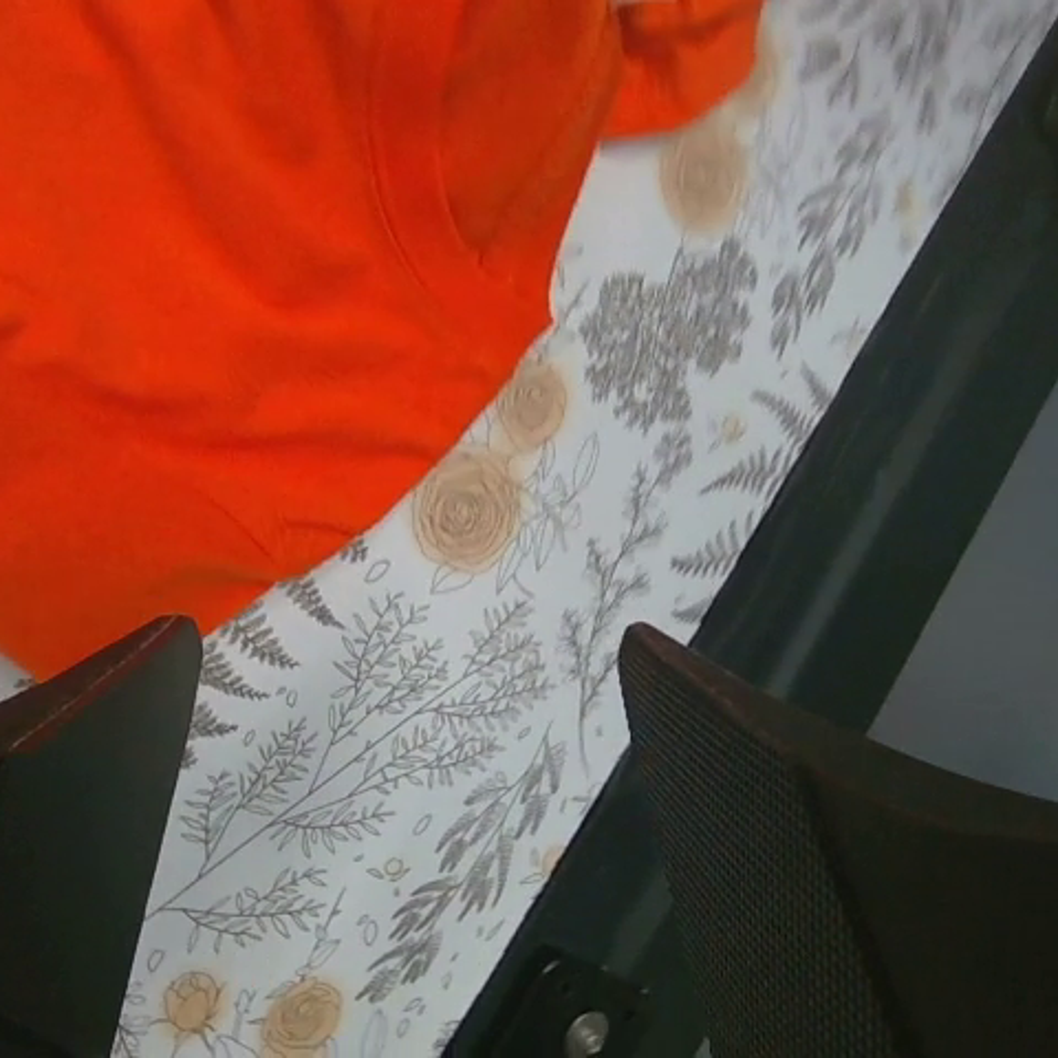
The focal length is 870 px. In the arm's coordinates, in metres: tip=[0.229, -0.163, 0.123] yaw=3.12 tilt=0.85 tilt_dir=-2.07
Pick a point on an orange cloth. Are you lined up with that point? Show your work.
Orange cloth: at (115, 296)
Where the gripper would land if lowered vertically: (250, 562)
Gap right in the picture ≈ -0.029 m
Gap up in the picture ≈ 0.067 m
Picture right, in the arm's axes = (cos(yaw), sin(yaw)) = (cos(3.12), sin(3.12)) = (-1.000, 0.022)
Picture up, in the arm's axes = (-sin(yaw), cos(yaw)) = (-0.022, -1.000)
Move = gap right × picture right + gap up × picture up = -0.029 × (-1.000, 0.022) + 0.067 × (-0.022, -1.000) = (0.028, -0.068) m
Target = tip + move = (0.229, -0.163) + (0.028, -0.068) = (0.257, -0.231) m
Distance to move = √(0.028² + (-0.068)²) = 0.074 m
Lined up (within 0.02 m)? 0.074 ≥ 0.02, so no
